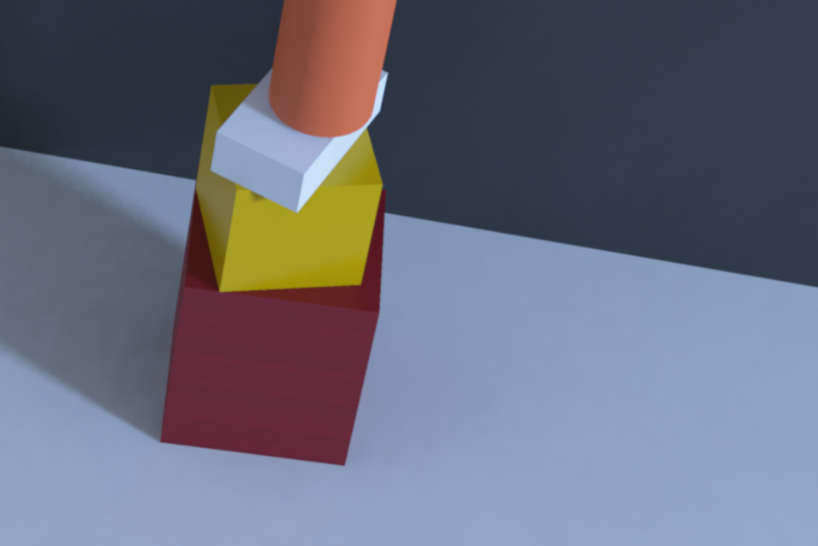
<question>what depth is pixel 451,397 at</question>
<answer>around 1.161 metres</answer>
<question>what depth is the block at 269,359 at</question>
<answer>around 1.088 metres</answer>
<question>what depth is pixel 237,215 at</question>
<answer>around 1.036 metres</answer>
